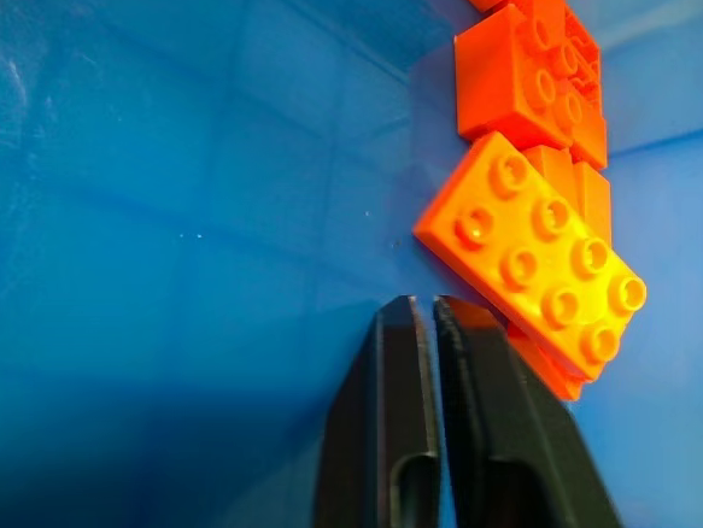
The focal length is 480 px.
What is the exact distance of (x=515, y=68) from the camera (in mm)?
130

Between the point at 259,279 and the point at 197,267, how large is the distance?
12 mm

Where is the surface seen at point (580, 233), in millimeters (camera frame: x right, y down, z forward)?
(60, -8, 125)

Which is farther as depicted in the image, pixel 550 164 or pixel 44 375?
pixel 550 164

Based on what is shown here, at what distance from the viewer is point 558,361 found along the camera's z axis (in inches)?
4.61

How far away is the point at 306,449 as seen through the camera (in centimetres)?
9.1

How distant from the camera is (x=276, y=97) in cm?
10.2

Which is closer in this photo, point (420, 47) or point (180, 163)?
point (180, 163)

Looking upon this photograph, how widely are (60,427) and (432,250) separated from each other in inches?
3.31

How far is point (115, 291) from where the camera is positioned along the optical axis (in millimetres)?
76

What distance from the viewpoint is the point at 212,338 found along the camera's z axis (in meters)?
0.084

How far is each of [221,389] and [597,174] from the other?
13.7 centimetres

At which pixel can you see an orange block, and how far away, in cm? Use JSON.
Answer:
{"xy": [528, 262], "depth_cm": 11.2}

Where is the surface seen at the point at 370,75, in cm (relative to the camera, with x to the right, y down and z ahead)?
(0.5, -4.7, 12.0)

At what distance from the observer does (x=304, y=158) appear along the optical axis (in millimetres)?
103

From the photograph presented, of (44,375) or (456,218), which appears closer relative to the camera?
(44,375)

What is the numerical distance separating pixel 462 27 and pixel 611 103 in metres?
0.062

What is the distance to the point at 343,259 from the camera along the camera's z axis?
0.343 ft
